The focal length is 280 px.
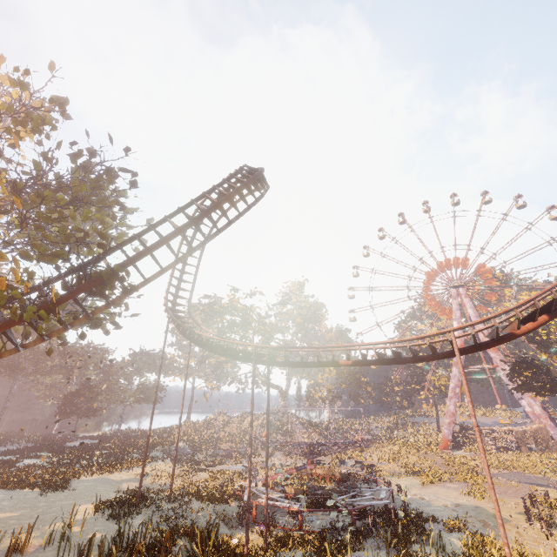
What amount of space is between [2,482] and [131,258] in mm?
24003

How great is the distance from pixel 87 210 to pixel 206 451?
133 ft

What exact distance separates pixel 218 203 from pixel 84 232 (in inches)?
261

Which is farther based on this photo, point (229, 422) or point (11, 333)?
point (229, 422)

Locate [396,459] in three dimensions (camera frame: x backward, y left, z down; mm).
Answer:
(-36031, -15257, 23364)

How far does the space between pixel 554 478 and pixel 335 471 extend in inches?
982

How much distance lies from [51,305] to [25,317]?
0.87 m

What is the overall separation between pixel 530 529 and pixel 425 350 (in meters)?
46.7

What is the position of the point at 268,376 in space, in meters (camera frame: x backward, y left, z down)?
(-17.28, 0.62, 6.08)

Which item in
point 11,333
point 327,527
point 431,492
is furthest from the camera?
point 431,492

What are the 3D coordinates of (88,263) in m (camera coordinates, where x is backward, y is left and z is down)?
(-12.77, 8.72, -0.70)

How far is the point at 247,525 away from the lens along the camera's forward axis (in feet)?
41.9

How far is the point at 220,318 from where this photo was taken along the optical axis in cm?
4691

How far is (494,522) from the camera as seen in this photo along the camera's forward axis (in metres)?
17.1

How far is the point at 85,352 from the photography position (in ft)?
226

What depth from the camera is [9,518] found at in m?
15.1

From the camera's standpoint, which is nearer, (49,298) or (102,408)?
(49,298)

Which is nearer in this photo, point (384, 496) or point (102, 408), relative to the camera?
point (384, 496)

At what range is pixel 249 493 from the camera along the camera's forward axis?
1326 cm

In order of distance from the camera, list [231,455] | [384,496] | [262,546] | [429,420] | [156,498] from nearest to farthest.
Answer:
[262,546], [156,498], [384,496], [231,455], [429,420]

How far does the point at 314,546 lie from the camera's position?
531 inches

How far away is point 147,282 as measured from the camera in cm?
1325

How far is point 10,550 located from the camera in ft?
39.5
